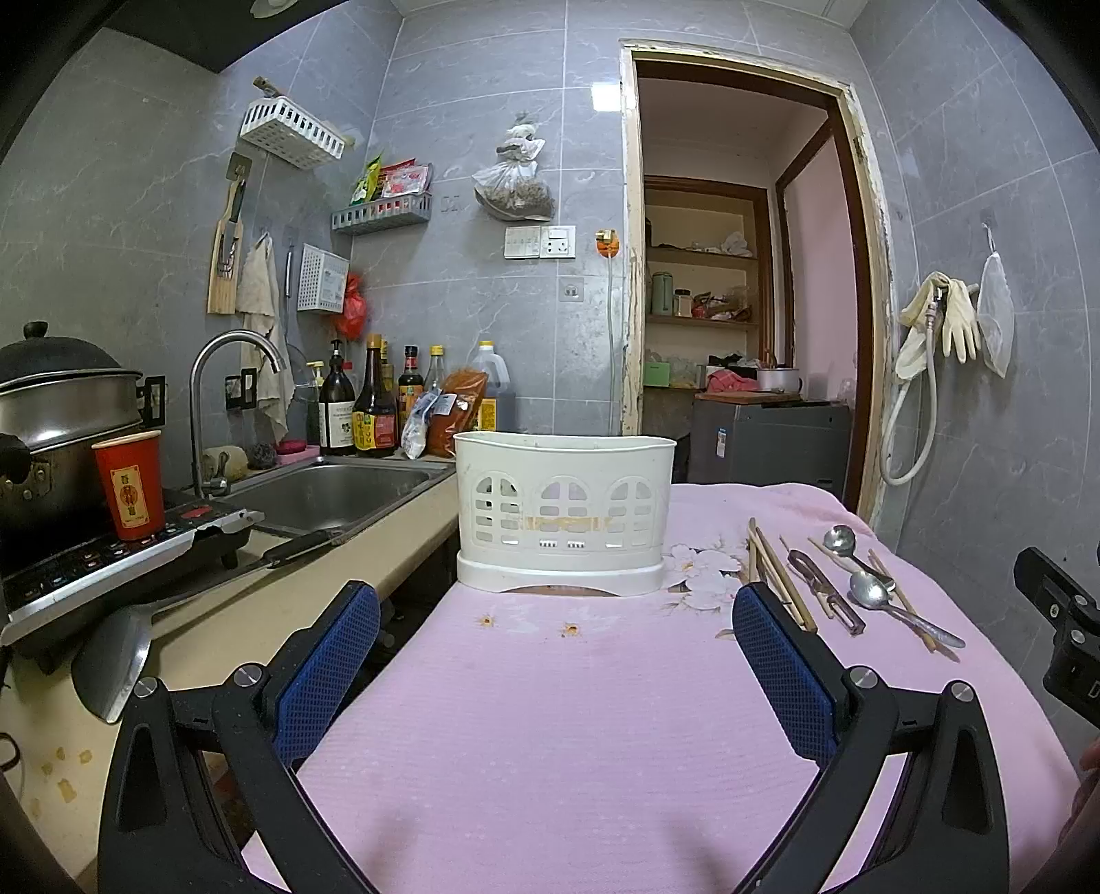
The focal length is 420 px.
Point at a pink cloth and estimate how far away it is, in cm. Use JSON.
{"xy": [551, 723], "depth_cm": 19.9}
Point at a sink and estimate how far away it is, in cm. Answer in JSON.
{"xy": [330, 492], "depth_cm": 79.8}
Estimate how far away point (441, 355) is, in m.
0.998
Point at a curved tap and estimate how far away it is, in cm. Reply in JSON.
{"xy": [196, 395], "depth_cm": 44.5}
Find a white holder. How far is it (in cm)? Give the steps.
Position in the image: (560, 511)
Edges: (460, 511), (667, 517)
Span in pixels = √((667 − 460)² + (517 − 511)²) = 207 px
Physical span ≈ 17.7 cm
Depth = focal length × physical span ÷ span in pixels = 420 × 17.7 ÷ 207 = 35.9 cm
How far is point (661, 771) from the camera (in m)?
0.161
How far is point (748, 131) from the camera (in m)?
1.534
